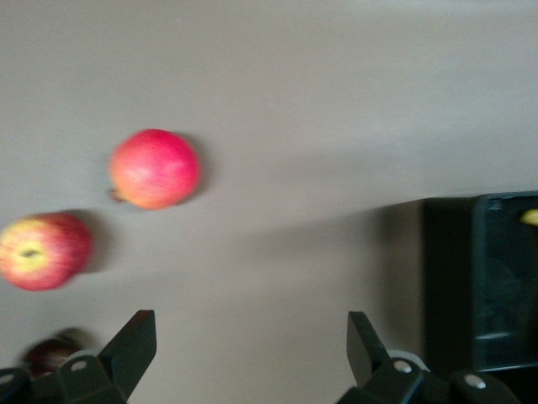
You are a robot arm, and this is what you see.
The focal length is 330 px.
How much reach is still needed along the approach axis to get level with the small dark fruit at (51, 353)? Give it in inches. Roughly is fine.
It's 5 in.
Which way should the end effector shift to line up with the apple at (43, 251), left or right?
I'm going with left.
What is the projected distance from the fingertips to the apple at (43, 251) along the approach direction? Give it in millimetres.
121 mm.
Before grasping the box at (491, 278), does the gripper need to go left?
no
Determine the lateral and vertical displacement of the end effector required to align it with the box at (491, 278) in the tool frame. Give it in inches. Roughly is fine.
Aligning the claw with the box at (491, 278) in gripper coordinates takes 11 in to the right and 2 in down.
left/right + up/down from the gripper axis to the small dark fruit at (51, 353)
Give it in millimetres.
Go 200 mm to the left and 92 mm down.
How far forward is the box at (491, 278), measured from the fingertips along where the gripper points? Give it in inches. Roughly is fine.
Around 9 in to go.
